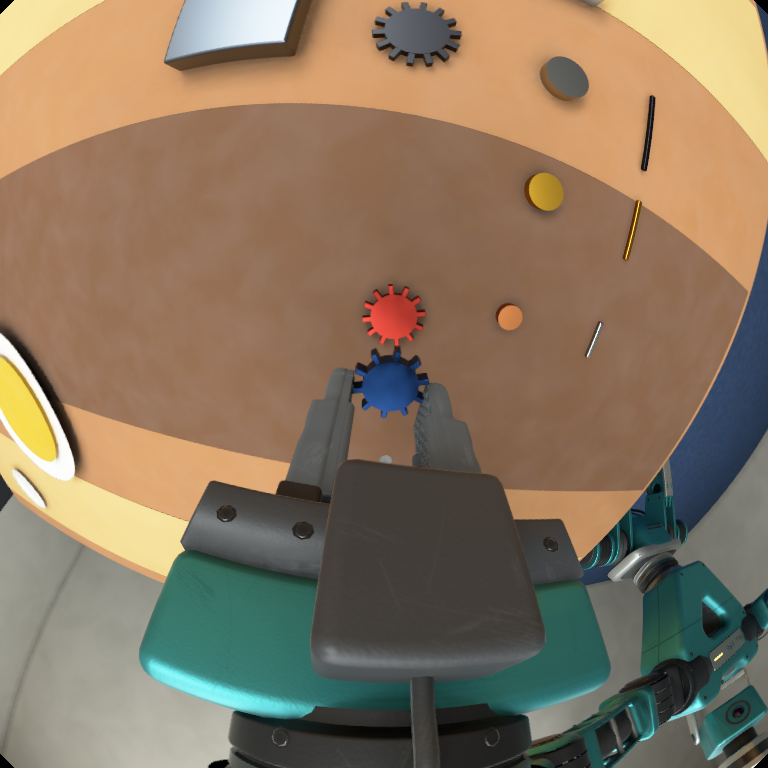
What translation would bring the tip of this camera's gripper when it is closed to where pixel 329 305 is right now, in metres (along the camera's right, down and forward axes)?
(-0.041, -0.066, 0.075)

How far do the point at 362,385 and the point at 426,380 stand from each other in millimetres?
29

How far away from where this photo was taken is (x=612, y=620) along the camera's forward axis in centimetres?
186.9

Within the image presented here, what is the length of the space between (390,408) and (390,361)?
2.4cm

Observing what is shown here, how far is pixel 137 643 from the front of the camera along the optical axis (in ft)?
4.01

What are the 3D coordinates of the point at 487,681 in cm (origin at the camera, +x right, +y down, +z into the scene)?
(1.8, 5.3, 3.7)

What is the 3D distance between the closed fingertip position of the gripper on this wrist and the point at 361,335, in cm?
10.0

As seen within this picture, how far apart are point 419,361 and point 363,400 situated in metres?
0.03

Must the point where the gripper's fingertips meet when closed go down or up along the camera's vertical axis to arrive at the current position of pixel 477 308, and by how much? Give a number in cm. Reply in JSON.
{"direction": "up", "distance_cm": 6.5}

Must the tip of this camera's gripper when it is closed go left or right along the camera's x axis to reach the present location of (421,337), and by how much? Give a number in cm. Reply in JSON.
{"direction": "right", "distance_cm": 2.8}

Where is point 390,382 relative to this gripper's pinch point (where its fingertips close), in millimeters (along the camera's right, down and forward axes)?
(2, -8, -15)

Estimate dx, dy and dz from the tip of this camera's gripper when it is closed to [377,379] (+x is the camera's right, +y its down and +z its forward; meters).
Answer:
(-0.004, -0.010, -0.016)

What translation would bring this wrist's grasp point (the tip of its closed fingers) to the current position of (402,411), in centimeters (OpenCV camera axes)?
(0.8, 0.5, -0.6)

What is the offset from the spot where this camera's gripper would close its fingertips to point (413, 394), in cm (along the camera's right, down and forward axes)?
(1.3, -0.3, -1.2)

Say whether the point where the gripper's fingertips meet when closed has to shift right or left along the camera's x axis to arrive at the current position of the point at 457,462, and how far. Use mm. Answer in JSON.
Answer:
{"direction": "right", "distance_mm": 24}

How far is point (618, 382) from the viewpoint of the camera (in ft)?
0.86

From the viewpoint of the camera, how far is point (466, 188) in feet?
0.61

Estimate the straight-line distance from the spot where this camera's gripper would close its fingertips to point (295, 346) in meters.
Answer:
0.12

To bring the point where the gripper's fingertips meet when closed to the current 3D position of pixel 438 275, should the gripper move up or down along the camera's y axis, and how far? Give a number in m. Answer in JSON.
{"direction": "up", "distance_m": 0.086}

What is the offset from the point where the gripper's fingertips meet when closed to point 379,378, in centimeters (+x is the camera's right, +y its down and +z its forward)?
(-0.3, -1.0, -1.6)
